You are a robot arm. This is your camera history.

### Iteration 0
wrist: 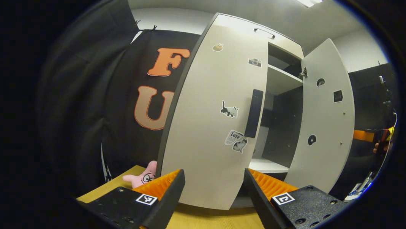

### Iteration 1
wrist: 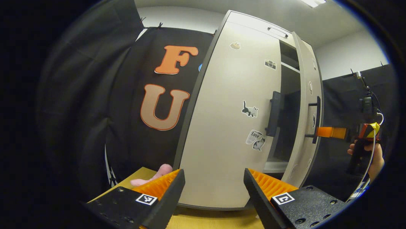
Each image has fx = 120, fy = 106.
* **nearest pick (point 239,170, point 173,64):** Point 239,170
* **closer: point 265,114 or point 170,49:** Point 265,114
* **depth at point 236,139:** 31.9 centimetres
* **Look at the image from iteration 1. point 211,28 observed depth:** 91.4 centimetres
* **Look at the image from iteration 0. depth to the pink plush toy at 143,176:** 38.7 centimetres
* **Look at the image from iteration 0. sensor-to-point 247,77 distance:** 36.3 centimetres
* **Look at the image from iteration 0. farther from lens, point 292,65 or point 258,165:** Point 292,65
